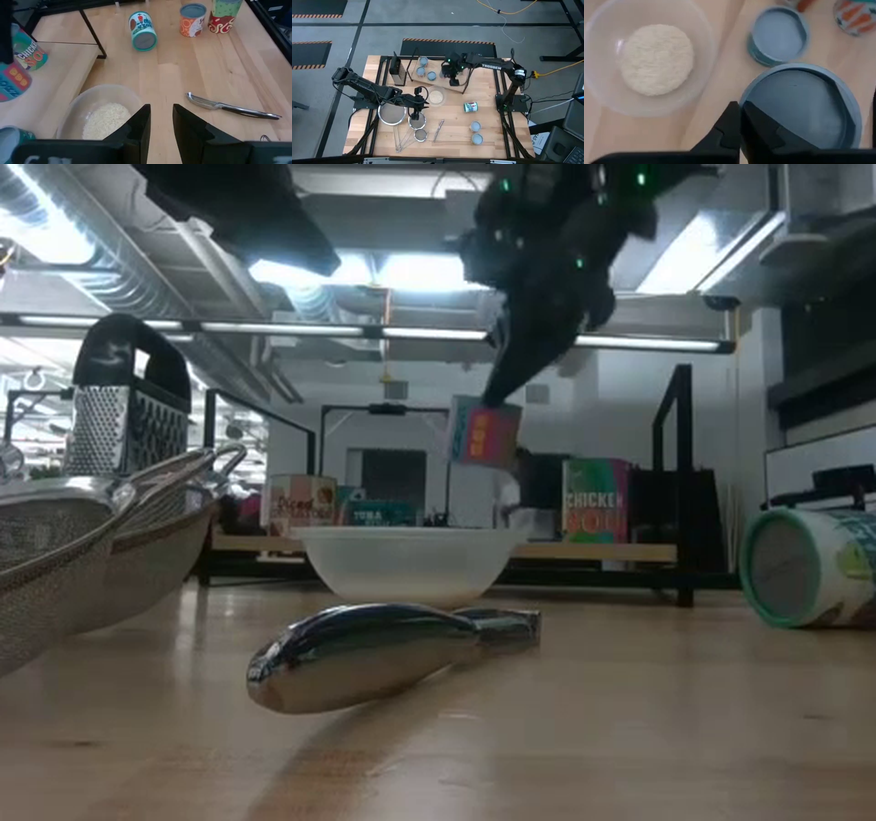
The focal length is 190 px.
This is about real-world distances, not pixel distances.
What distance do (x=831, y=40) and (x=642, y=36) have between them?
0.822 ft

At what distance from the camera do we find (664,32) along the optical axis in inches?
10.17

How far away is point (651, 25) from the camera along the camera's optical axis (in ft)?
0.846

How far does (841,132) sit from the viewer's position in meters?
0.105

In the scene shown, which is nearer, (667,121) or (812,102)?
(812,102)

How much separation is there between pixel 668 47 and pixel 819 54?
19.7 cm

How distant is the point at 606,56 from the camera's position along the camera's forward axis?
233 mm

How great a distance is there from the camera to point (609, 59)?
236 mm

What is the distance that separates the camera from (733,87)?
22.5cm

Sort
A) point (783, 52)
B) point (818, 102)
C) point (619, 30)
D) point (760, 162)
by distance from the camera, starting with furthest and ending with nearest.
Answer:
point (619, 30) → point (783, 52) → point (818, 102) → point (760, 162)

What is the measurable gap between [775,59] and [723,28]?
111 mm

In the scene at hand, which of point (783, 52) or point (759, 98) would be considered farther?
point (783, 52)

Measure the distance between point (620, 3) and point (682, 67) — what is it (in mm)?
108

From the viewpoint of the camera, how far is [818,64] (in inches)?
9.55

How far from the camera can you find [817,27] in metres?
0.251

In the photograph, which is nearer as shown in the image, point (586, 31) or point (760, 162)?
point (760, 162)

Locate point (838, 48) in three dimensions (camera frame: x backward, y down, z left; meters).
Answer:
(-0.250, -0.043, -0.139)

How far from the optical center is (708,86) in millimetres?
222

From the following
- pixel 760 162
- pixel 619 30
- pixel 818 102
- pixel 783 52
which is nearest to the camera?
pixel 760 162

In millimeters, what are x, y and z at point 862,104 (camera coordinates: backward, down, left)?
(-241, 28, -164)

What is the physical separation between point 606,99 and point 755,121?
7.58 inches

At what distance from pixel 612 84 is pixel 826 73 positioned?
22.9 centimetres

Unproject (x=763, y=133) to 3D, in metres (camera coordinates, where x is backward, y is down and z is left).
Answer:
(-0.070, 0.019, -0.012)
